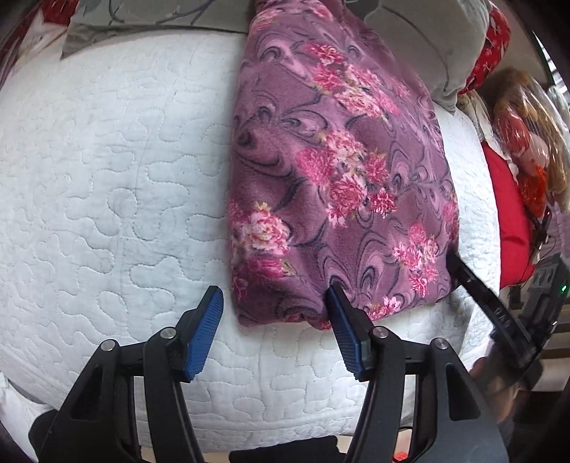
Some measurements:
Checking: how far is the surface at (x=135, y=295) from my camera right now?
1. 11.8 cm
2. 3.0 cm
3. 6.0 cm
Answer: 1
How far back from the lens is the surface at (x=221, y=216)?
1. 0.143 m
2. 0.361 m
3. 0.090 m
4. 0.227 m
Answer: 1
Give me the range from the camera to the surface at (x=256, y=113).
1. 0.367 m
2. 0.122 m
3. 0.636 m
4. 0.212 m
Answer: 2
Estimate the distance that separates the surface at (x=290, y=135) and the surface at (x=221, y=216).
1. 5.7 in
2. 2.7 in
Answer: 2
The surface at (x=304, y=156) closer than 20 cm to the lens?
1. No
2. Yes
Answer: 2
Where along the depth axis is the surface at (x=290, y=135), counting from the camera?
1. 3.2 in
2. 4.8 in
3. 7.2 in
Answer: 2
